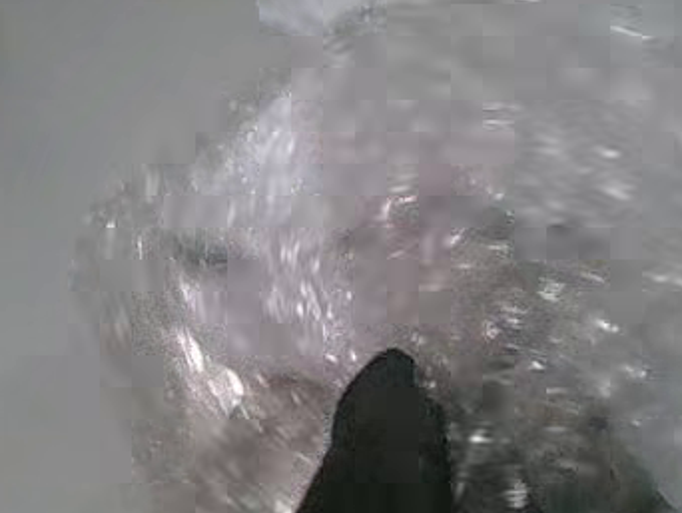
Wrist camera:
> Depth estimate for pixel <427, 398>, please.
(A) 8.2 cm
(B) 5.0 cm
(A)
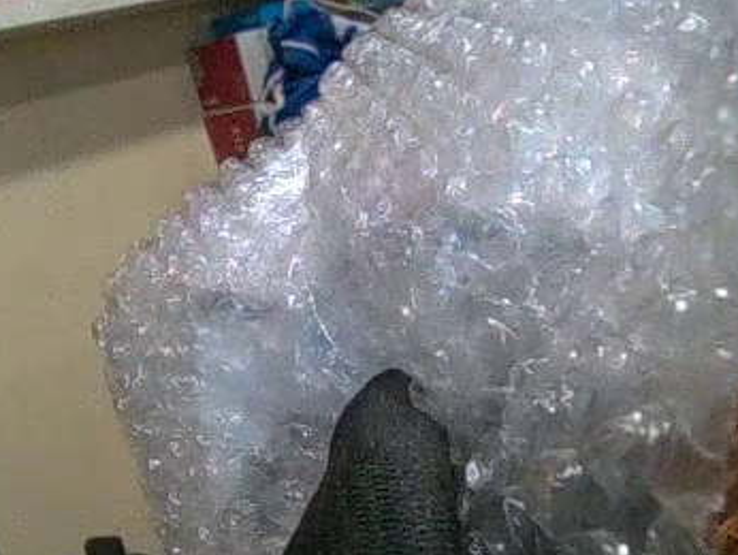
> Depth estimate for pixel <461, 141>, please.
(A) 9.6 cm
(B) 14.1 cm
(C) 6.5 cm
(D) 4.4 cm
(A)
